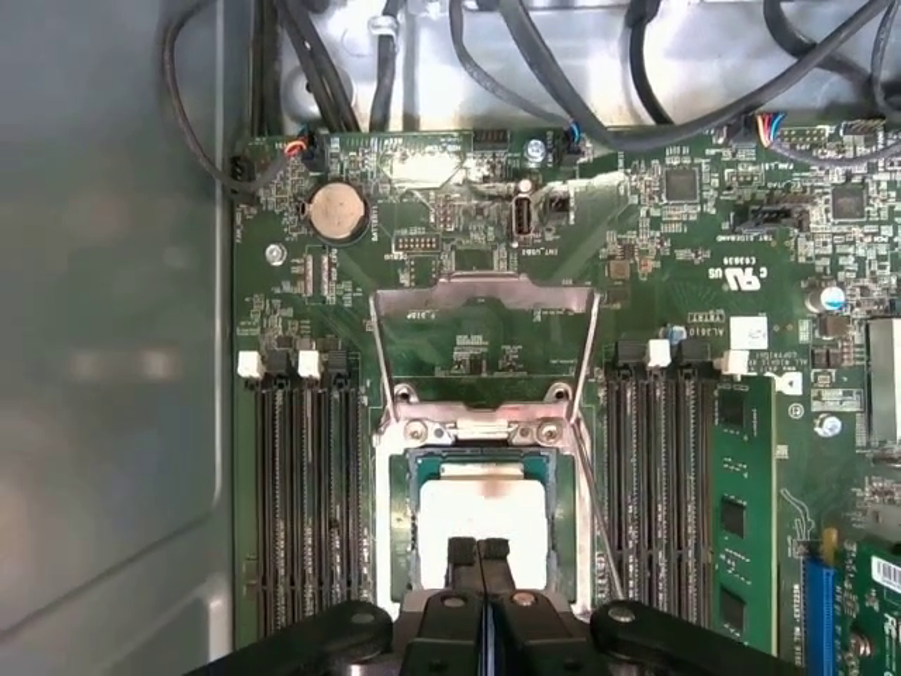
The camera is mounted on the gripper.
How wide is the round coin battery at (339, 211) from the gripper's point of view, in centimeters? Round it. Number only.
2
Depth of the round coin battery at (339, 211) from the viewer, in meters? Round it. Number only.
0.20
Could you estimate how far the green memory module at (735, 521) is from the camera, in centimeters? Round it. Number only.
17
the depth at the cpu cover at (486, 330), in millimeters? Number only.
200
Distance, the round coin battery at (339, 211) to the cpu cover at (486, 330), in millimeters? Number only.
66
